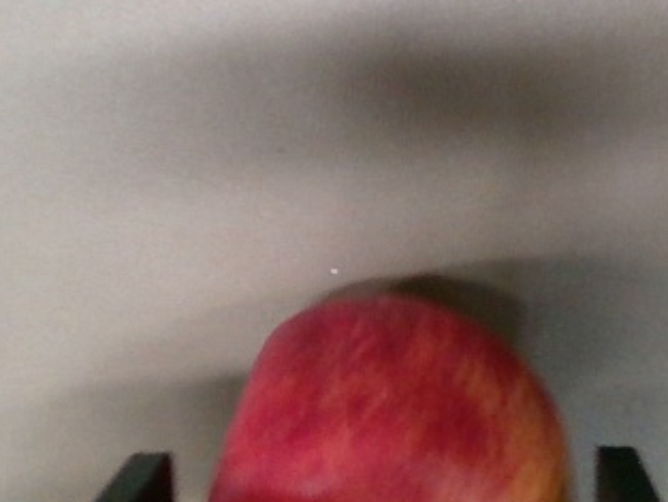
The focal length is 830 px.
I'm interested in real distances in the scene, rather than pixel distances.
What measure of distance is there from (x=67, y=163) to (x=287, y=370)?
0.222ft

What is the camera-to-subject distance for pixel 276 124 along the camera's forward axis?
0.557ft

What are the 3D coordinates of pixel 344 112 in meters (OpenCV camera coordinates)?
(0.002, -0.028, 0.167)

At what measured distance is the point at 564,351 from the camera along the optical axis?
183 mm

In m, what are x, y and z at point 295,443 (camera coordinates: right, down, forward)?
(-0.006, 0.030, 0.135)

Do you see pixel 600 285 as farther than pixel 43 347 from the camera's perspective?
No

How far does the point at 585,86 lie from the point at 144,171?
0.092 m

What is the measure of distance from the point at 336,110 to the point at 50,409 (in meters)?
0.099

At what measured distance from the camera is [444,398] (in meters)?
0.139

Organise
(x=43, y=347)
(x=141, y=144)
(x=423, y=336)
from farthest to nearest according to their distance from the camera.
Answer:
(x=43, y=347), (x=141, y=144), (x=423, y=336)

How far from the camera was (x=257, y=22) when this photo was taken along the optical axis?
0.531 ft

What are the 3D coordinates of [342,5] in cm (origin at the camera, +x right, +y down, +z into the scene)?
(0.2, -4.8, 15.8)

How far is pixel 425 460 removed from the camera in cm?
13.0

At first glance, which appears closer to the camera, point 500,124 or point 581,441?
point 500,124

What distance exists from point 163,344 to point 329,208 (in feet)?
0.166

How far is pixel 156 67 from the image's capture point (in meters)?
0.168

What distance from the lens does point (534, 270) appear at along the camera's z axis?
176 millimetres

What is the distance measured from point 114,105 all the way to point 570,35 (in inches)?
3.66

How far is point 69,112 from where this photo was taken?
17.4 centimetres

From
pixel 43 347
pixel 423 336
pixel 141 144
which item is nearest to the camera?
pixel 423 336

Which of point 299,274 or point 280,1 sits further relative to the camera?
point 299,274

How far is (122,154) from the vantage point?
17.6 cm

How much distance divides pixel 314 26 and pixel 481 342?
2.71 inches
